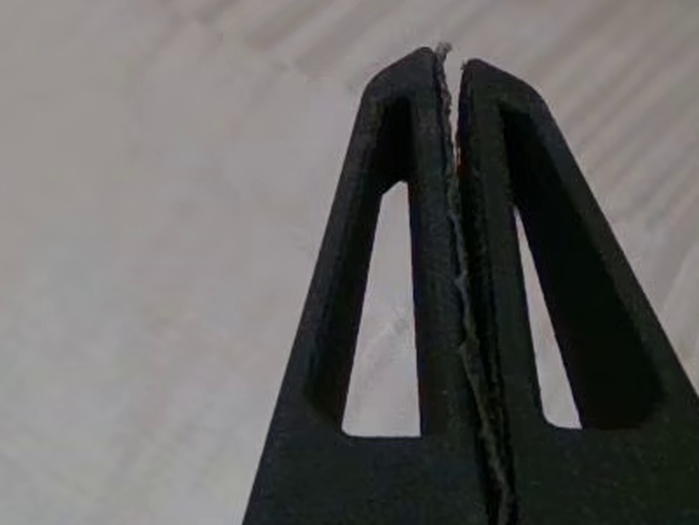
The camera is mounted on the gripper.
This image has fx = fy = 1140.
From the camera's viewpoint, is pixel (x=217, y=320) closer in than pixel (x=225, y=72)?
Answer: yep
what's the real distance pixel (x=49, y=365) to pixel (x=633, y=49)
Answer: Around 0.170 meters, point to point.
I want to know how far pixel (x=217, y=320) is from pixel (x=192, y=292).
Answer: Roughly 0.011 meters in a straight line.
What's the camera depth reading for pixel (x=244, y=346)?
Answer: Depth: 0.274 meters.
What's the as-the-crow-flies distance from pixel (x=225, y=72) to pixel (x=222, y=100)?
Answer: Just about 0.011 meters.
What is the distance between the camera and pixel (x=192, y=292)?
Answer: The depth is 0.285 meters.
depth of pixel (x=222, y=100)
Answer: 0.322 meters or so.
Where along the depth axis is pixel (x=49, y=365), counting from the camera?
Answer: The depth is 0.282 meters.
